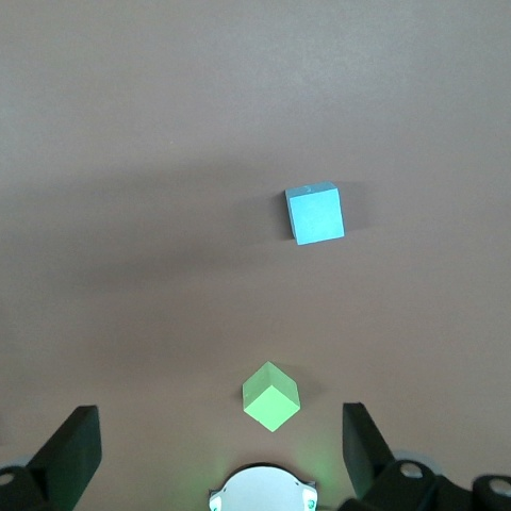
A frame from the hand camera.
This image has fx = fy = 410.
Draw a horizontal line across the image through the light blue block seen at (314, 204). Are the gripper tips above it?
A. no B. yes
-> A
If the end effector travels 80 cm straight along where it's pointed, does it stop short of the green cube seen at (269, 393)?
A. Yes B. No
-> B
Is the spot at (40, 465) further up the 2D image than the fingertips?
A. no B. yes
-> A
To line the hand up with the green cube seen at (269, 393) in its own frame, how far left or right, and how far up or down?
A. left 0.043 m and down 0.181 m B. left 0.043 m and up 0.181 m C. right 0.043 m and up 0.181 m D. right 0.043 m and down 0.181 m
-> D
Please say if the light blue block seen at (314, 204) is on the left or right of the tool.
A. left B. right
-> B
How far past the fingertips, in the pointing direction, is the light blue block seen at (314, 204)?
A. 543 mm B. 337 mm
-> B
